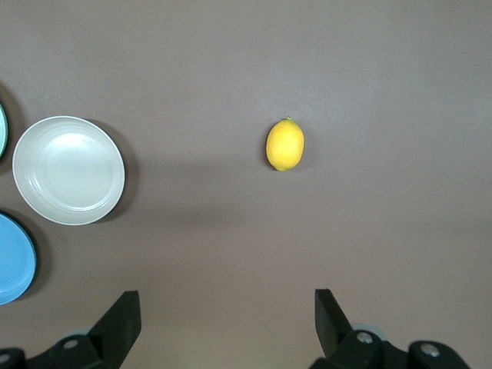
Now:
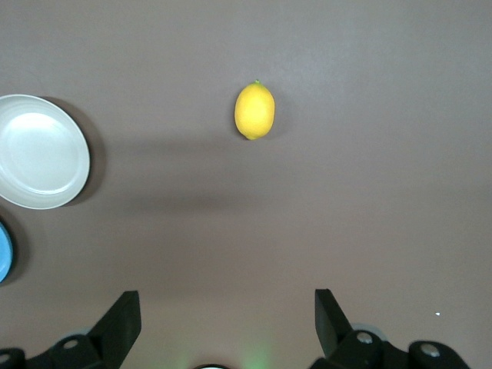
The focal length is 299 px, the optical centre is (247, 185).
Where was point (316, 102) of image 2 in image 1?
[340, 140]
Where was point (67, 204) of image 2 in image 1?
[97, 221]
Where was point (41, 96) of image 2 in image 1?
[85, 118]
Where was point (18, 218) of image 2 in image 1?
[45, 233]
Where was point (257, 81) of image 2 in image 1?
[288, 118]
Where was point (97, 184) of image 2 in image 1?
[127, 203]
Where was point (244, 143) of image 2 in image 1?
[273, 173]
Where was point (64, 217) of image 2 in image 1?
[91, 234]
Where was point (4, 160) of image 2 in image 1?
[41, 175]
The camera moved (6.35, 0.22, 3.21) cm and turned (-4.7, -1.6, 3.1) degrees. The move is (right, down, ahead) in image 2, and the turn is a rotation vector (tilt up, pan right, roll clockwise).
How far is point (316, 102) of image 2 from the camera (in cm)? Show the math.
In image 1: (340, 140)
Lens distortion: small
With the camera's turn undone = (340, 140) rotated by (4.7, 1.6, -3.1) degrees = (348, 109)
Shift in x = 348 − 316 = 32 px
Pixels from centre = 348 − 247 = 101 px
Depth = (focal length × move right − pixels from centre × move ahead) ÷ shift = (299 × 6.35 − 101 × 3.21) ÷ 32 = (1898.65 − 324.21) ÷ 32 = 1574.44 ÷ 32 = 49.2 cm
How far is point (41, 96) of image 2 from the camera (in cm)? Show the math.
In image 1: (85, 118)
Lens distortion: small
With the camera's turn undone = (85, 118) rotated by (4.7, 1.6, -3.1) degrees = (88, 102)
Shift in x = 88 − 41 = 47 px
Pixels from centre = 88 − 247 = -159 px
Depth = (focal length × move right − pixels from centre × move ahead) ÷ shift = (299 × 6.35 − (-159) × 3.21) ÷ 47 = (1898.65 − (-510.39)) ÷ 47 = 2409.04 ÷ 47 = 51.3 cm
